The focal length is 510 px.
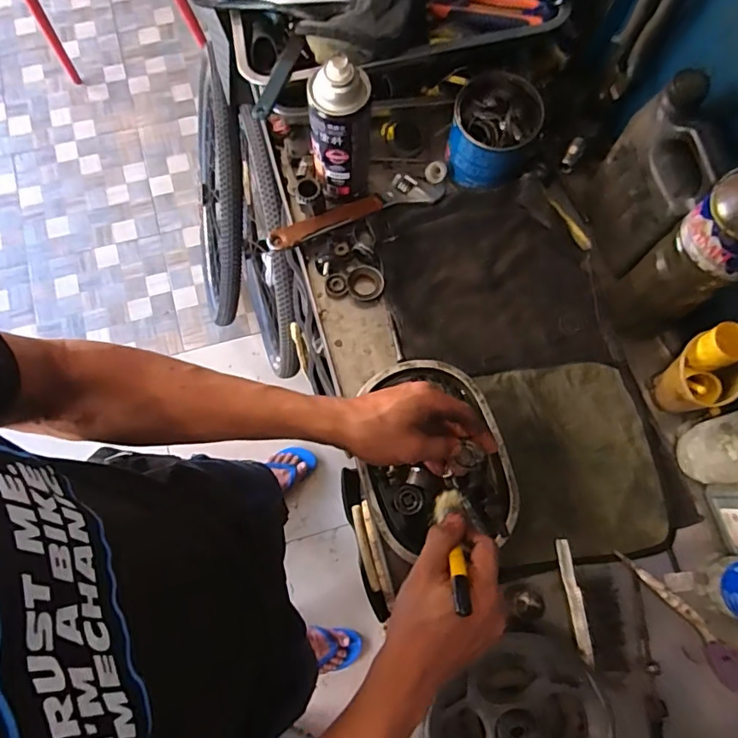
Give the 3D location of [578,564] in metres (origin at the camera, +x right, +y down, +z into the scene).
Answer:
(0.233, 0.219, 0.556)

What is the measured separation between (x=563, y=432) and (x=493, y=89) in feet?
1.331

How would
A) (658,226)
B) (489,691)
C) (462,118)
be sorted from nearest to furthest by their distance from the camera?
(489,691), (658,226), (462,118)

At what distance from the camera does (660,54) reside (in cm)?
54.4

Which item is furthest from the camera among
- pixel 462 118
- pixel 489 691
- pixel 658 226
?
pixel 462 118

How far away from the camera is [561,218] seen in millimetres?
644

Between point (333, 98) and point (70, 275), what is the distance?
1.321 m

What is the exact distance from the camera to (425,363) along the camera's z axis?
1.889 feet

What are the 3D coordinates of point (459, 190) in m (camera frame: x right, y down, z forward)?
(0.118, -0.230, 0.672)

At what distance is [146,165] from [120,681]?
1710 millimetres

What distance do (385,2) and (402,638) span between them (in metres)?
0.613

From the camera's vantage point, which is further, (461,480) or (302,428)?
(461,480)

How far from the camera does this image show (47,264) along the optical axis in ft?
5.053

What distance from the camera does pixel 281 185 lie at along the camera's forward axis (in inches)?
26.54

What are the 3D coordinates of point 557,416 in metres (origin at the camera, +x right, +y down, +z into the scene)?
(0.219, 0.056, 0.586)

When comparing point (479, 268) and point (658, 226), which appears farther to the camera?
point (479, 268)

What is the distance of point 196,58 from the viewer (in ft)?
5.783

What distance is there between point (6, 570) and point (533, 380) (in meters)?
0.528

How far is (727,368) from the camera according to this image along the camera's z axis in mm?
525

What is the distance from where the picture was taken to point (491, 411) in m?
0.565

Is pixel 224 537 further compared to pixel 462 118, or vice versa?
pixel 462 118

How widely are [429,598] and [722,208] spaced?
1.295ft

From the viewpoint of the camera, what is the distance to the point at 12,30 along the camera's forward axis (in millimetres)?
1808
